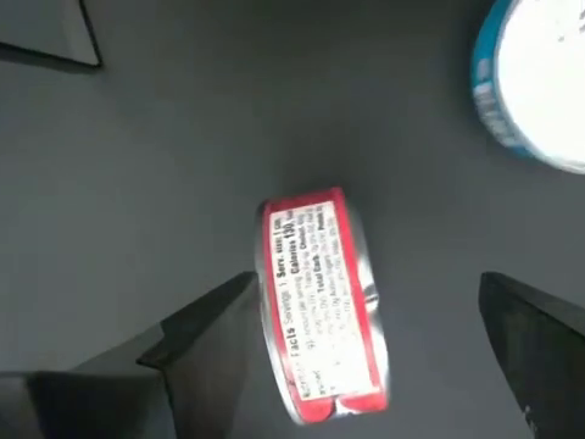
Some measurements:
**Estimate depth: the spot at (185, 301).
1. 20.6 centimeters
2. 13.6 centimeters
3. 31.2 centimeters
4. 9.0 centimeters**
1

**In this picture, how far from the camera is the red-labelled tin at pixel (318, 311)?
1. 98.2 centimeters
2. 46.9 centimeters
3. 10.7 centimeters
4. 22.4 centimeters**
3

**Let me know the depth of the spot at (145, 178).
1. 75.4 centimeters
2. 38.2 centimeters
3. 148.7 centimeters
4. 19.4 centimeters**
4

**Is the spot at (338, 55) less than 30 centimeters away from where the picture was taken?
1. No
2. Yes**
2

**Camera distance of the spot at (94, 296)?
1. 37.1 centimeters
2. 64.9 centimeters
3. 21.2 centimeters
4. 12.1 centimeters**
3

**Is the spot at (50, 327) less than 12 centimeters away from where the picture was taken?
1. Yes
2. No**
2

**Compute the depth of the spot at (113, 131) in camera coordinates.
1. 72.7 centimeters
2. 37.2 centimeters
3. 142.1 centimeters
4. 19.1 centimeters**
4

**So how far away from us is the spot at (510, 260) in this picture?
1. 29.5 centimeters
2. 18.0 centimeters
3. 11.0 centimeters**
2

